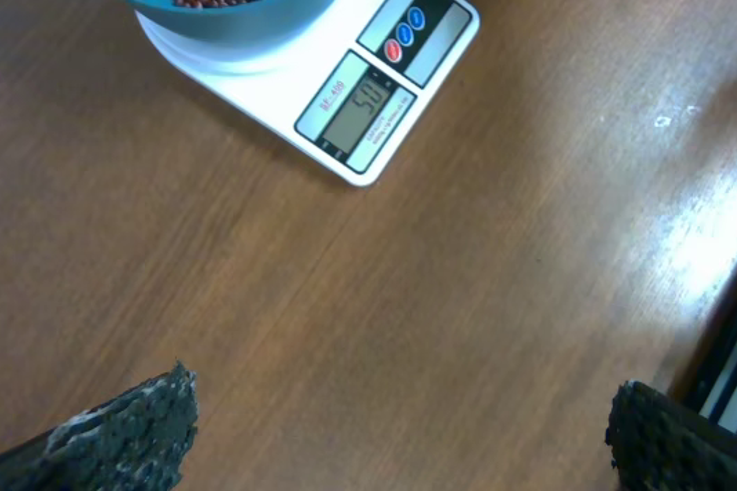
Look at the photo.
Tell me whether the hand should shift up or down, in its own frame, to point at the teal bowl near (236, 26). up
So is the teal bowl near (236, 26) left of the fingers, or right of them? left
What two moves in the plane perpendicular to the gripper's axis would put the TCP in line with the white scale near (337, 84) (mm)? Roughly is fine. left 48, then up 36
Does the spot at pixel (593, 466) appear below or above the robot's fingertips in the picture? below
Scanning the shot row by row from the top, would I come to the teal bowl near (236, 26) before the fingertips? yes
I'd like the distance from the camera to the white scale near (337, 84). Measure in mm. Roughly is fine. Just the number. 298
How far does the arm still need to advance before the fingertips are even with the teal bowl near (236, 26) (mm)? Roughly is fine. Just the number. 192
